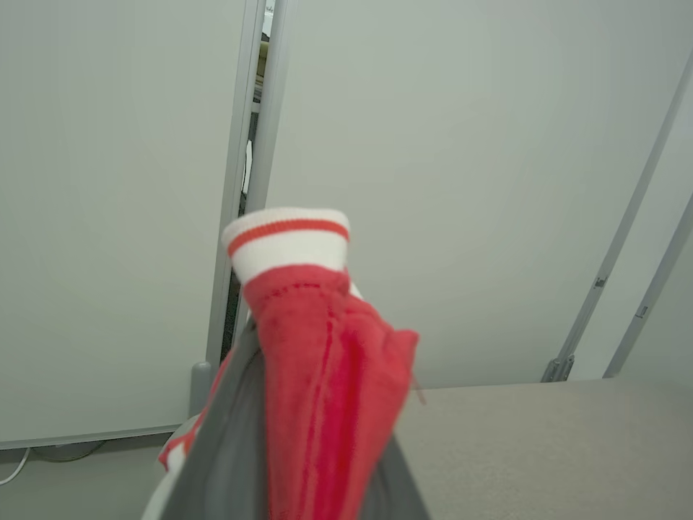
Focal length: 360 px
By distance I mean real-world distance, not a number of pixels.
1. What's the distance between pixel (535,70) and pixel (405,90)? Use a full sentence.
The segment joining pixel (535,70) and pixel (405,90) has a length of 0.29 m.
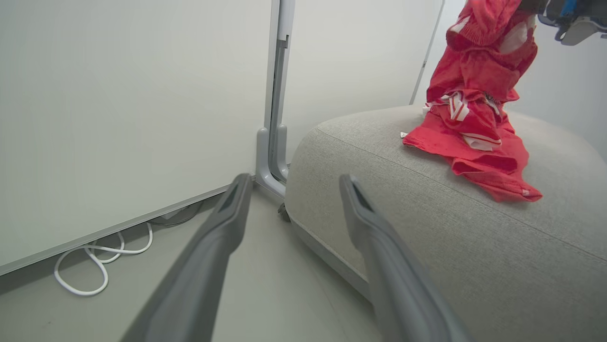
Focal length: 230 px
2. What's the distance between the seat located at (426,228) and the grey post located at (272,142)? Use a full sentence.
The segment joining the seat located at (426,228) and the grey post located at (272,142) has a length of 0.55 m.
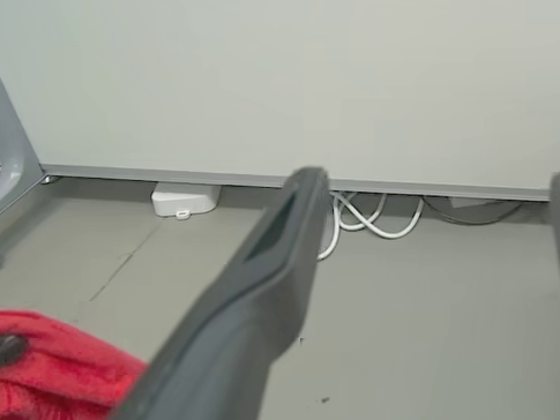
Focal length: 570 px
3. What's the distance between pixel (350,103) and the held garment located at (57,372)? Use a full sentence.
The segment joining pixel (350,103) and the held garment located at (57,372) has a length of 0.56 m.
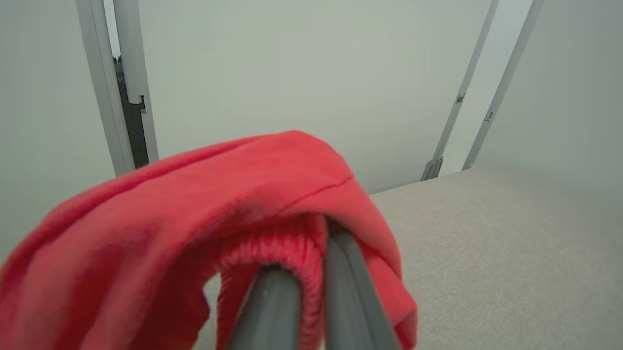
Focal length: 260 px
4. What's the distance between pixel (518,335) and pixel (546,104)? Use a full sentence.
The segment joining pixel (518,335) and pixel (546,104) has a length of 0.76 m.
